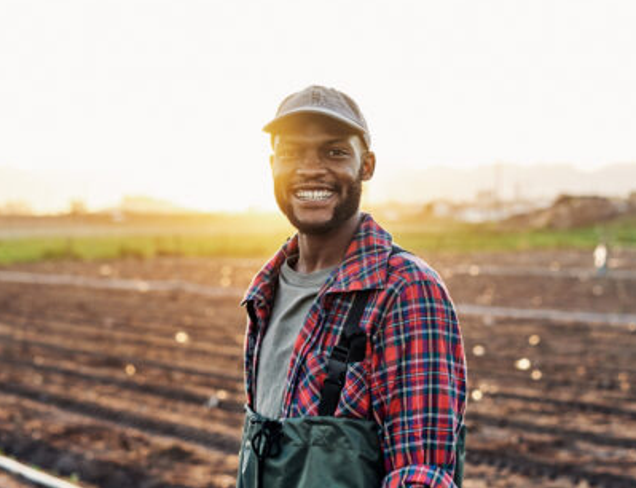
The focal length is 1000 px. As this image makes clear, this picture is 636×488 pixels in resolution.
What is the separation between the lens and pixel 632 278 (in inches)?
923

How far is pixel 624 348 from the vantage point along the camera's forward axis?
1238 centimetres

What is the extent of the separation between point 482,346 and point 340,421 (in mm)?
11035

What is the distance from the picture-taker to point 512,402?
921cm

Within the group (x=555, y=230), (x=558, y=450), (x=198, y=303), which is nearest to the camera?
(x=558, y=450)

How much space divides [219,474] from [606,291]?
15058 mm

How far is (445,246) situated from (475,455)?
38.4 m

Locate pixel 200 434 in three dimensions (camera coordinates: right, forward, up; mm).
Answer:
(-982, 8344, -1586)

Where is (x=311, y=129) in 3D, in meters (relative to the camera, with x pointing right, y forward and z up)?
(-0.01, 2.09, 0.24)

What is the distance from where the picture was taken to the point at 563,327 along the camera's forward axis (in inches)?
571

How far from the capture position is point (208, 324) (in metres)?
15.6

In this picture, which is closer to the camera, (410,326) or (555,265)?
(410,326)

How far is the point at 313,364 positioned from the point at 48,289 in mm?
21018

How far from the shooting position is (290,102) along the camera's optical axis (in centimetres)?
208

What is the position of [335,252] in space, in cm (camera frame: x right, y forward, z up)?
(4, 216, -2)

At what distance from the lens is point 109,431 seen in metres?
8.53

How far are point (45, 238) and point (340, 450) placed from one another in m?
57.1

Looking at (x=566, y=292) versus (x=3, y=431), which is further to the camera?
(x=566, y=292)

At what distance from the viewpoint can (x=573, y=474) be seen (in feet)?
22.3

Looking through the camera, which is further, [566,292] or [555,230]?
[555,230]

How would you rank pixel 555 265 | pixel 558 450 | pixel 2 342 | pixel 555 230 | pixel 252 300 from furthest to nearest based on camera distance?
pixel 555 230 > pixel 555 265 > pixel 2 342 > pixel 558 450 > pixel 252 300

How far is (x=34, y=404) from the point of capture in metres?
9.73

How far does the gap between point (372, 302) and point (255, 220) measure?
78470 mm
